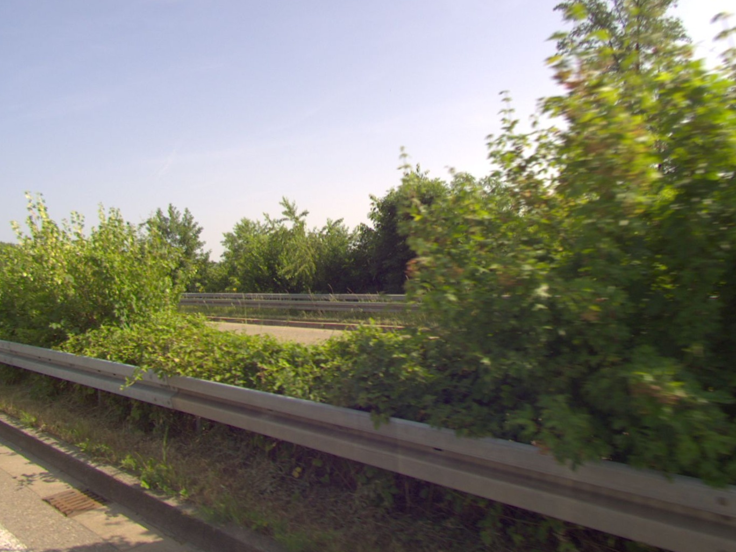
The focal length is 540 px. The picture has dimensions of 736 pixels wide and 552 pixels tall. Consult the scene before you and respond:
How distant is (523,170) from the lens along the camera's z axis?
11.3 feet

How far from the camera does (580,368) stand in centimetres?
966

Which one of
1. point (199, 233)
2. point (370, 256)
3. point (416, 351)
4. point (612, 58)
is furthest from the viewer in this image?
point (199, 233)

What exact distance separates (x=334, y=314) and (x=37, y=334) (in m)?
12.5

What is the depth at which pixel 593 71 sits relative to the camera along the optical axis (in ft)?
6.47

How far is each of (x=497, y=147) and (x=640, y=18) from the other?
6.20 feet

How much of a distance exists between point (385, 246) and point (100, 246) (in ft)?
46.3

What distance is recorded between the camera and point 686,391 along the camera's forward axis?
1688 mm

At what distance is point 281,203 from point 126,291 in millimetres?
18421

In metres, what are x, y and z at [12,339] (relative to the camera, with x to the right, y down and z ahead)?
(-4.73, 0.82, 7.02)

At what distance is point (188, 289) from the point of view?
6820mm

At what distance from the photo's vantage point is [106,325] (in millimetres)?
6162

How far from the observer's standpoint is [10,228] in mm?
7035

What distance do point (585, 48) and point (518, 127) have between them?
1562mm

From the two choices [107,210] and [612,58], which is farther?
[107,210]

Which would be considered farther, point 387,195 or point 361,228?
point 387,195

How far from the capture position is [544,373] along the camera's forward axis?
9483mm

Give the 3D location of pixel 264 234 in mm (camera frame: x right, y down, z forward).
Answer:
(-4986, -1953, 25572)

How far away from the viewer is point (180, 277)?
681cm

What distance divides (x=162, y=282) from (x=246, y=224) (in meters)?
28.6

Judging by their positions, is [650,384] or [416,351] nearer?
[650,384]

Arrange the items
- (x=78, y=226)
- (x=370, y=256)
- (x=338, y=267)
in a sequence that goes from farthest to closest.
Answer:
(x=338, y=267) > (x=370, y=256) > (x=78, y=226)

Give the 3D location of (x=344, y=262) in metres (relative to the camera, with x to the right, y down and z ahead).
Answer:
(-1.04, -0.56, 23.27)
